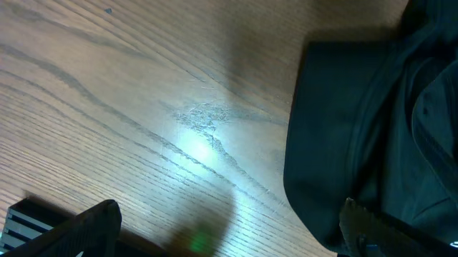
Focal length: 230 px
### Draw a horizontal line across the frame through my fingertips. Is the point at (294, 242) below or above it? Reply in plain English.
In the frame, the point at (294, 242) is below the fingertips.

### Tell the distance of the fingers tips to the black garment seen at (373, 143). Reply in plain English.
The separation between the fingertips and the black garment seen at (373, 143) measures 189 millimetres.

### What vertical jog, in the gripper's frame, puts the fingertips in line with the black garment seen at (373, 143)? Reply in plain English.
For the arm to point straight at the black garment seen at (373, 143), its up/down shift in the end effector's frame is 38 millimetres down.

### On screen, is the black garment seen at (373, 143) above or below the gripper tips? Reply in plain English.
In the frame, the black garment seen at (373, 143) is above the gripper tips.

